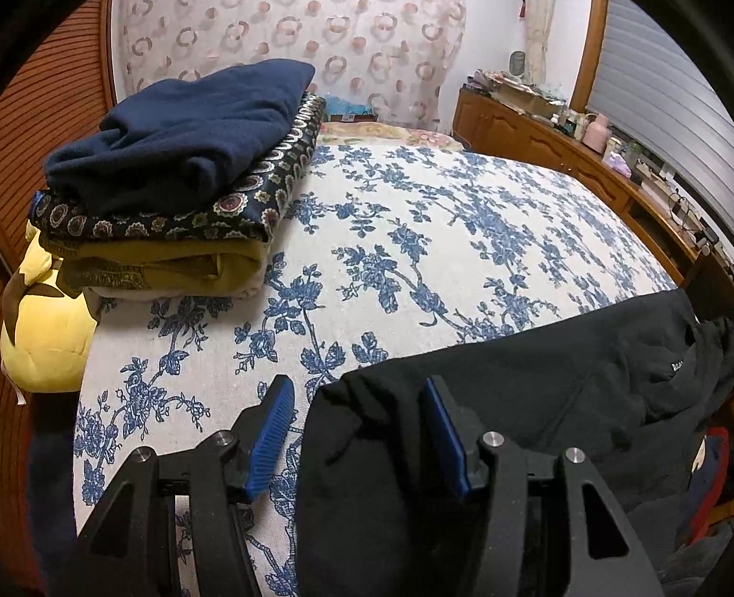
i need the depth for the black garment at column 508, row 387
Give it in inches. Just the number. 4.7
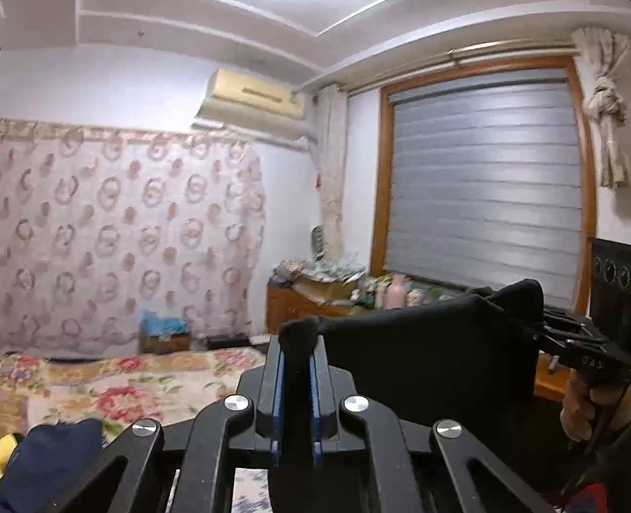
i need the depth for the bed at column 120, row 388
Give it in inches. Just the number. 38.6
